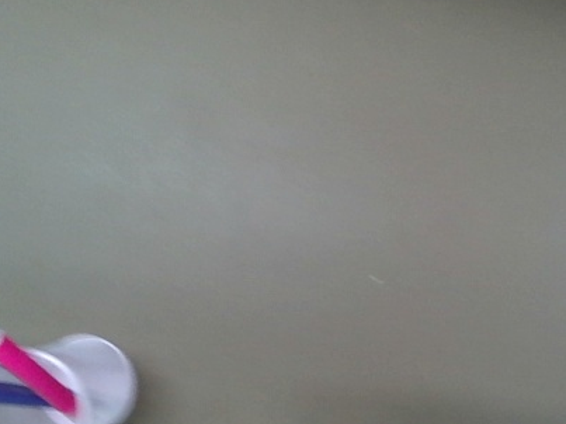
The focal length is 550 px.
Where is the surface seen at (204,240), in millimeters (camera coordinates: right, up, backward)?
(-66, -25, -473)

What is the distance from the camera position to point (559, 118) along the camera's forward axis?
1.480 ft

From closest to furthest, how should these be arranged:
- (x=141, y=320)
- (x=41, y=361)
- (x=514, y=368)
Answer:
(x=41, y=361), (x=514, y=368), (x=141, y=320)

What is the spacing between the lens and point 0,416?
0.42 meters

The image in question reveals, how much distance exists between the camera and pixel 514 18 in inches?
18.28

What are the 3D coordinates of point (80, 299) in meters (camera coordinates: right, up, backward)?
(-0.172, -0.076, -0.479)

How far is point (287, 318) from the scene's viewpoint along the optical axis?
459 millimetres

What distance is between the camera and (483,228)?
44.8cm

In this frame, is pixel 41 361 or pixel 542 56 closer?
pixel 41 361

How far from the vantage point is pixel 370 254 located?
1.498 ft

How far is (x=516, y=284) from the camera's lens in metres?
0.44

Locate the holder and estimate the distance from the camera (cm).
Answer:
(110, 383), 45.2 cm

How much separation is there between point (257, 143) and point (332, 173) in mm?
69

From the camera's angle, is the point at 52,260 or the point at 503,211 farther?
the point at 52,260

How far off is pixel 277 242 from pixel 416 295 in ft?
0.41

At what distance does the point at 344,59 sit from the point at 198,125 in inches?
5.47

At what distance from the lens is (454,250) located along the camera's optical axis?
0.45 meters

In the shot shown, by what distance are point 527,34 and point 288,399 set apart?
1.232 feet
